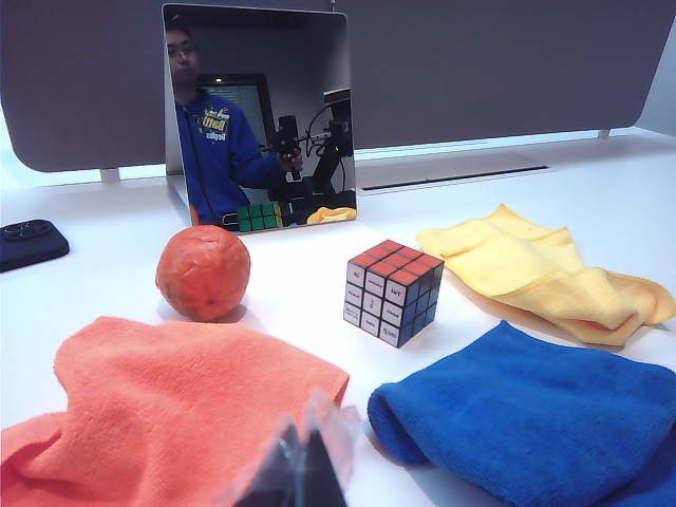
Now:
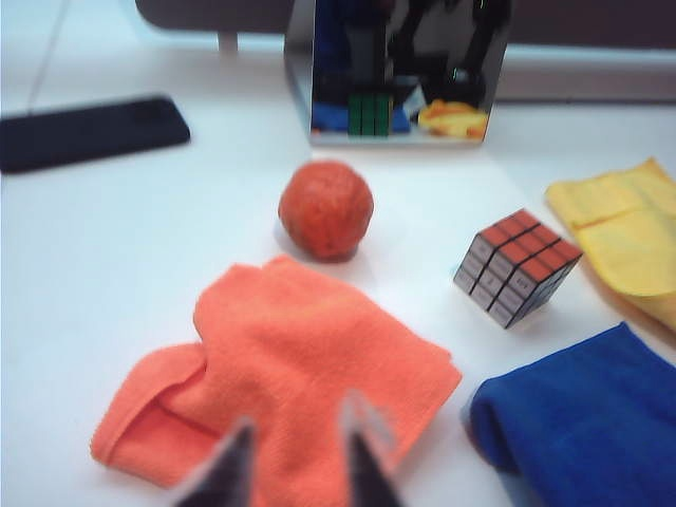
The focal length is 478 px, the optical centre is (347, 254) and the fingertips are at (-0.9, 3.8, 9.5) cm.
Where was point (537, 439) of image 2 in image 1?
[434, 419]
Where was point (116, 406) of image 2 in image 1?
out of view
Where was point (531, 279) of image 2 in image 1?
[401, 285]
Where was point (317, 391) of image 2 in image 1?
[197, 415]
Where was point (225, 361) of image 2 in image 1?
[86, 393]
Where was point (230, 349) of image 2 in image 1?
[92, 381]
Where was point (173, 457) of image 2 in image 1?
out of view
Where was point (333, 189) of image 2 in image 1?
[205, 243]
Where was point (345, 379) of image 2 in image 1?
[228, 400]
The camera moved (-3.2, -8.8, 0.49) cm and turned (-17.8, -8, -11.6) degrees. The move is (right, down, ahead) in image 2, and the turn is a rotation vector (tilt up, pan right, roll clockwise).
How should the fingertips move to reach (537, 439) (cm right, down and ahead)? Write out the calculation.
In image 1: (434, 419)
Lens distortion: small
Without the rotation = (434, 419) rotated by (17.8, 8, 11.6) degrees = (478, 288)
Parallax in y = 288 − 439 = -151 px
Pixels from centre = 288 − 254 = 34 px
Depth = (focal length × move down − pixels from centre × move ahead) / parallax = (478 × (-8.8) − 34 × 0.49) / (-151) = (-4206.4 − 16.66) / (-151) = -4223.06 / (-151) = 28.0 cm
Right of the camera = (x − centre x) × depth / focal length = (537 − 347) × 28.0 / 478 = 11.1 cm
Down from the camera = (y − centre y) × depth / focal length = (439 − 254) × 28.0 / 478 = 10.8 cm
Offset = (right, down, depth) − fingertips = (11.1, 10.8, 28.0) − (-0.9, 3.8, 9.5) = (12.0, 7.0, 18.5) cm
If I closed now, would that point be between the fingertips? no
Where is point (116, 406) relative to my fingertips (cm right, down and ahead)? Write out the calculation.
In image 1: out of view, so can't triangulate
Depth by eye ≈ 25.6 cm
Right of the camera ≈ -12.2 cm
Down from the camera ≈ 8.0 cm
Offset = (right, down, depth) − fingertips = (-12.2, 8.0, 25.6) − (-0.9, 3.8, 9.5) = (-11.3, 4.2, 16.1) cm
If I closed now, would that point be between the fingertips? no
